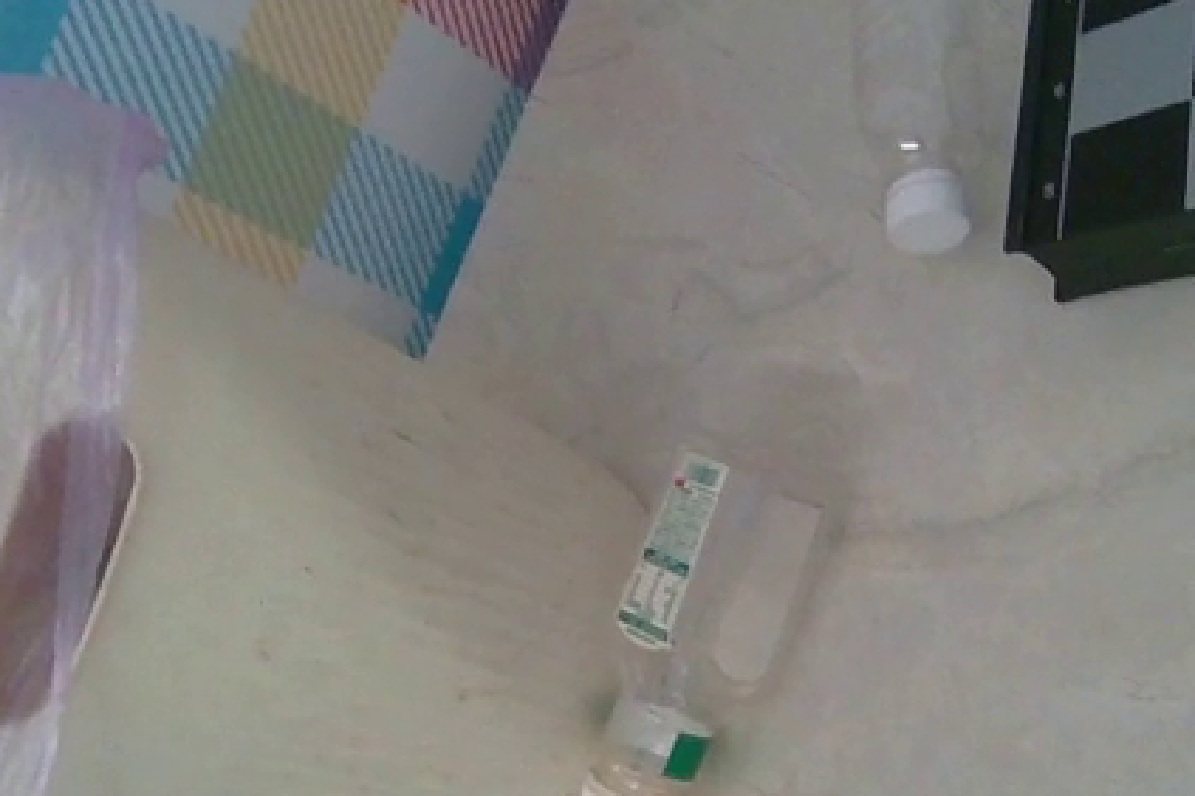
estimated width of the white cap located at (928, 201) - 30 mm
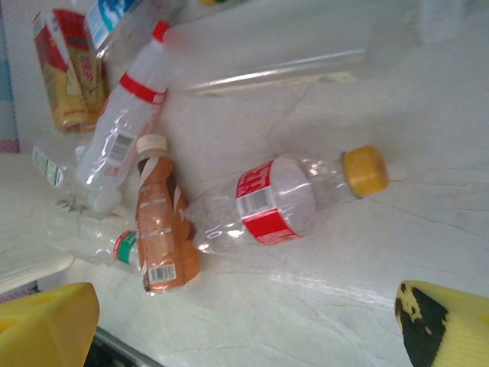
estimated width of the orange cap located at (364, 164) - 24 mm
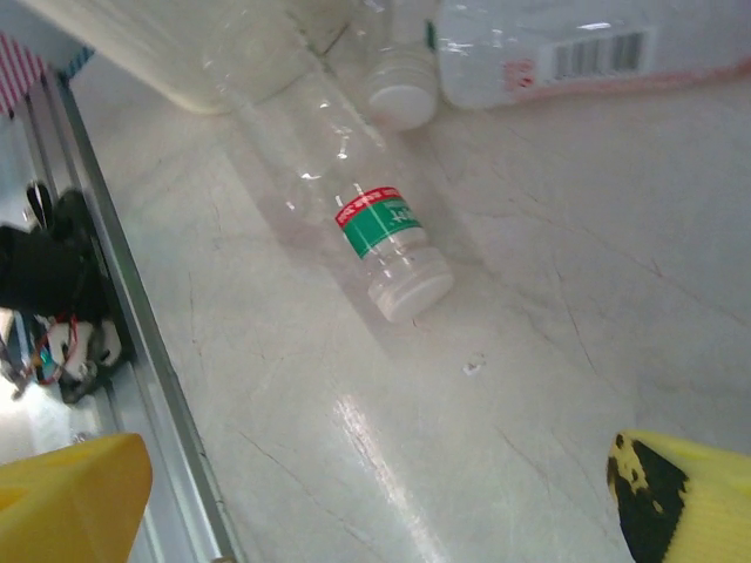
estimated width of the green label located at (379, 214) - 34 mm
